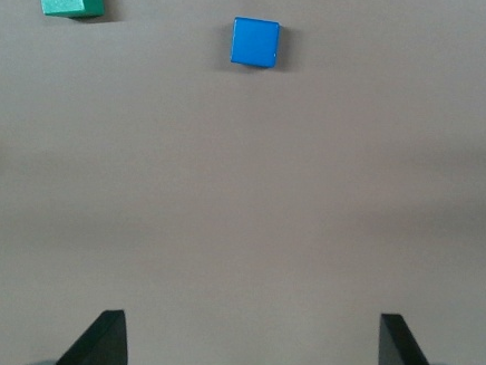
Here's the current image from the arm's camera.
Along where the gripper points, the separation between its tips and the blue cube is 34 cm.
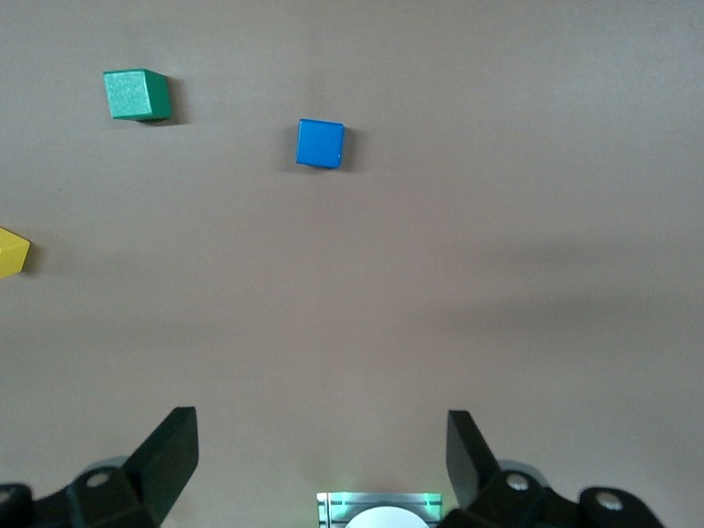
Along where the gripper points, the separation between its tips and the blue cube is 34 cm.
